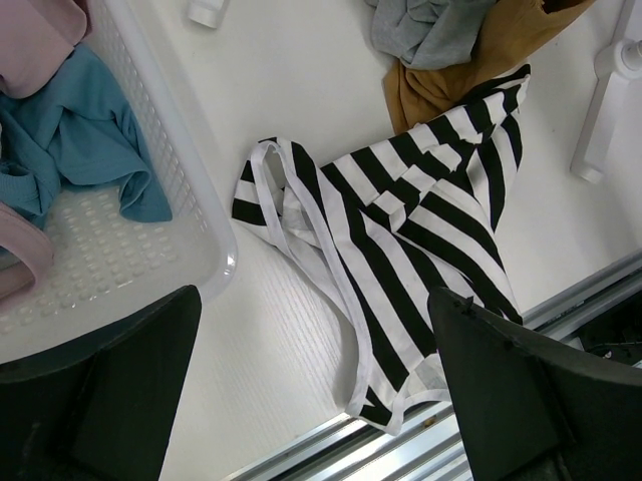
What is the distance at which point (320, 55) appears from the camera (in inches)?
16.95

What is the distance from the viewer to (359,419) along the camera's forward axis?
374 millimetres

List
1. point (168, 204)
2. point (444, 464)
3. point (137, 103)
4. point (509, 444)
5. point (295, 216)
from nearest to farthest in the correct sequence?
point (509, 444)
point (137, 103)
point (168, 204)
point (295, 216)
point (444, 464)

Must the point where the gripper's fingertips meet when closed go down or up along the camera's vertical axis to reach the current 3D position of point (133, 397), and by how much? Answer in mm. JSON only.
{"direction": "down", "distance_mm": 18}

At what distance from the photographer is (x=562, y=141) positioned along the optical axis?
0.501m

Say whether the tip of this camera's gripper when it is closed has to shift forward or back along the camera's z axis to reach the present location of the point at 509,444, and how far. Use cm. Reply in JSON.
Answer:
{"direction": "back", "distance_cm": 6.1}

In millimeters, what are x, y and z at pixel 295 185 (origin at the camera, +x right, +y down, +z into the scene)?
(-26, -56, 376)

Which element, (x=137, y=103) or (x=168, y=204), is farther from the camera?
(x=168, y=204)

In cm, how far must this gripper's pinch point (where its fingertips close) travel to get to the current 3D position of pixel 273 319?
24.6

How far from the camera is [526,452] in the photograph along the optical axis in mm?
81

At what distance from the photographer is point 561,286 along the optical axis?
1.563ft

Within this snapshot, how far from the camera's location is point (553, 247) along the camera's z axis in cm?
47.9

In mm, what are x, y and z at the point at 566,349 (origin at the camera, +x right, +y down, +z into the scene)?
(55, 24, 88)

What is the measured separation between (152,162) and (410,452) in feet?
1.250

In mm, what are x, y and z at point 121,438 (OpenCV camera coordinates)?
(-46, 45, 89)

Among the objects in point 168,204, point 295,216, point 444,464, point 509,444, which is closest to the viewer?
point 509,444

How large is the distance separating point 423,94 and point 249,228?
0.244 m

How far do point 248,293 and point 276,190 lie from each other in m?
0.106

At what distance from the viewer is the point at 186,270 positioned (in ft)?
1.210

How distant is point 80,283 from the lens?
344mm

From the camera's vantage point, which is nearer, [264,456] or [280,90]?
[264,456]

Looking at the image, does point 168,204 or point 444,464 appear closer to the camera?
point 168,204

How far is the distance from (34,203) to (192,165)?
0.431 ft

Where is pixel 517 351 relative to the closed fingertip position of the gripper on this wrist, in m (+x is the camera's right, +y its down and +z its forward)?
(0.045, 0.004, -0.064)

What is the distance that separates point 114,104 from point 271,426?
12.55 inches

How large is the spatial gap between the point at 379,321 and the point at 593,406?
1.039 ft

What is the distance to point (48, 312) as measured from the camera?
334 millimetres
